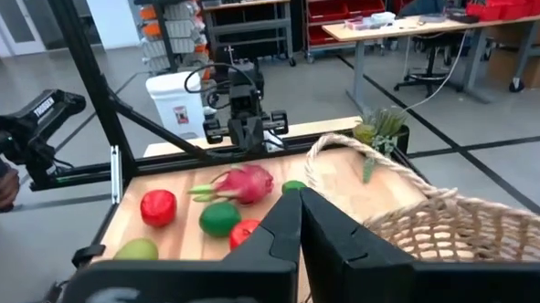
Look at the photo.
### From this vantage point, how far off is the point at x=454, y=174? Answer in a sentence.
From the viewpoint of this photo, the point at x=454, y=174 is 191.4 centimeters away.

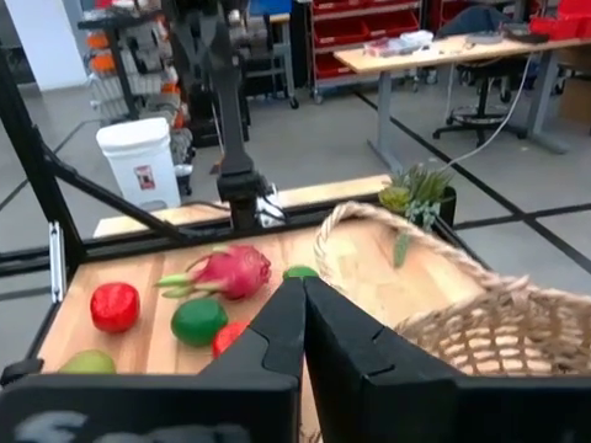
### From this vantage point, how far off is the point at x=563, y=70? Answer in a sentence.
From the viewpoint of this photo, the point at x=563, y=70 is 308.5 centimeters away.

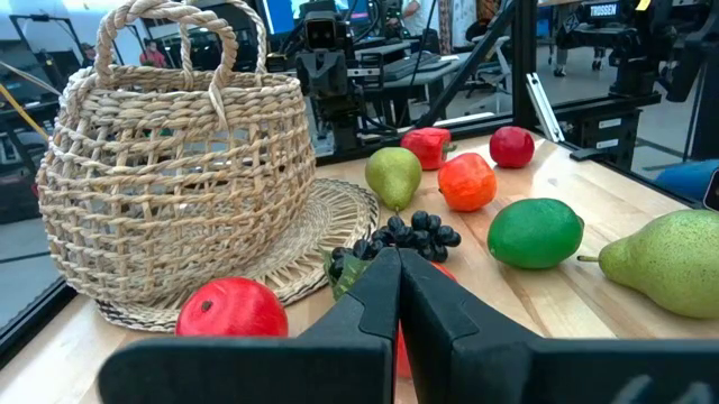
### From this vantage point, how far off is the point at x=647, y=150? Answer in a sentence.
From the viewpoint of this photo, the point at x=647, y=150 is 250.6 centimeters away.

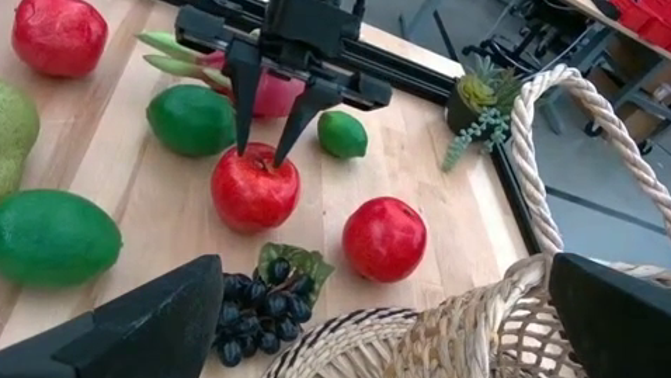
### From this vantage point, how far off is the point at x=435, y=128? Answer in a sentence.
From the viewpoint of this photo, the point at x=435, y=128 is 70.5 centimeters away.

